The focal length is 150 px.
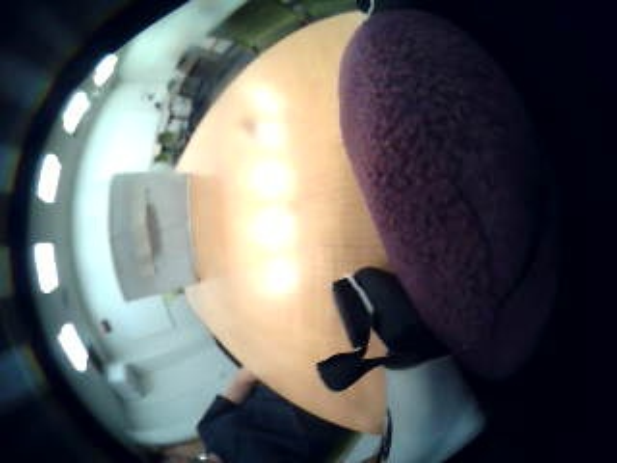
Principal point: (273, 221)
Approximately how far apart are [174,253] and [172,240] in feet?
0.08

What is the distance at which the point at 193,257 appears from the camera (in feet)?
0.87

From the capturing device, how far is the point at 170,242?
9.15 inches

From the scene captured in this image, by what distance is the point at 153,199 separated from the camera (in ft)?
0.69

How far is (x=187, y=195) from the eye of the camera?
0.26 metres

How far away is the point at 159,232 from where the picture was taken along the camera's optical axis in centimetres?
21.7

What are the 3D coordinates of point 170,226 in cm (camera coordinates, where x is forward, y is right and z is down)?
(23.4, -18.6, 0.9)

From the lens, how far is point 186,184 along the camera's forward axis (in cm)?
25.9

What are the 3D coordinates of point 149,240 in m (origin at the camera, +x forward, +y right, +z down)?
(0.202, -0.209, 0.031)

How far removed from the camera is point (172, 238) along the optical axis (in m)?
0.24

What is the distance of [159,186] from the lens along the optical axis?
0.22 m

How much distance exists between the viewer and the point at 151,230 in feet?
0.68

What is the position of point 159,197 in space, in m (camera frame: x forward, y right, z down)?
(0.219, -0.203, -0.042)
